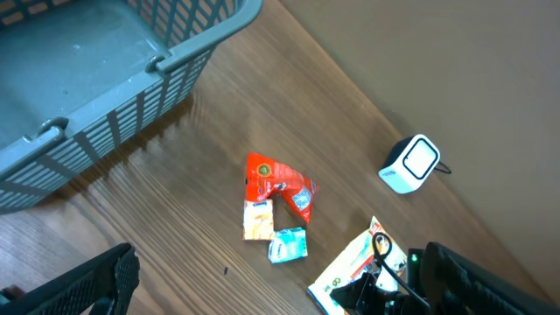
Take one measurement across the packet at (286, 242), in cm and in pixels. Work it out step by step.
Real span ~ 5.7 cm
Opposite edges: (284, 229), (289, 260)
Span in the image = sqrt((289 - 284)**2 + (260 - 229)**2) = 31 px
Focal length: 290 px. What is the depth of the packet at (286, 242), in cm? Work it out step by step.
Distance = focal length * real span / span in the image = 290 * 5.7 / 31 = 53.3 cm
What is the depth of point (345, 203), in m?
0.63
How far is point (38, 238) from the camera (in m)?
0.41
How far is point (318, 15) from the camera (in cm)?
68.0
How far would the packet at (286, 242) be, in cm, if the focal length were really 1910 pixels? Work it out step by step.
Distance = focal length * real span / span in the image = 1910 * 5.7 / 31 = 351.2 cm
